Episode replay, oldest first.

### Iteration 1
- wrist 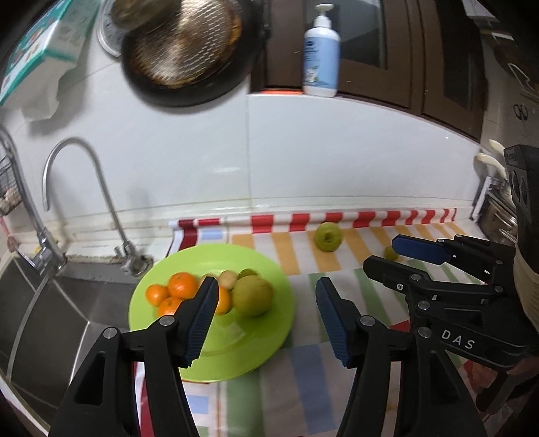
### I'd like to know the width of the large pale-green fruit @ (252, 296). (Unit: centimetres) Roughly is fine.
5


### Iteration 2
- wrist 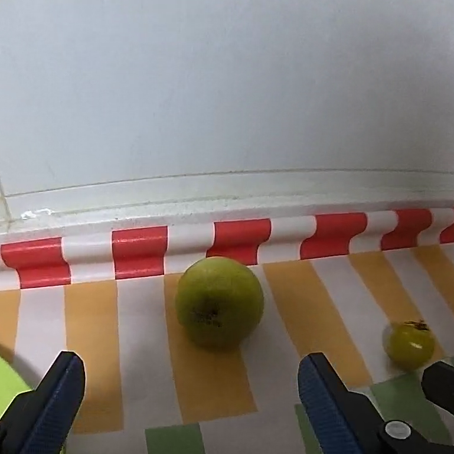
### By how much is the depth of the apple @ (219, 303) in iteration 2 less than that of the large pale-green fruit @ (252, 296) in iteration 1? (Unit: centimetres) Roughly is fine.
4

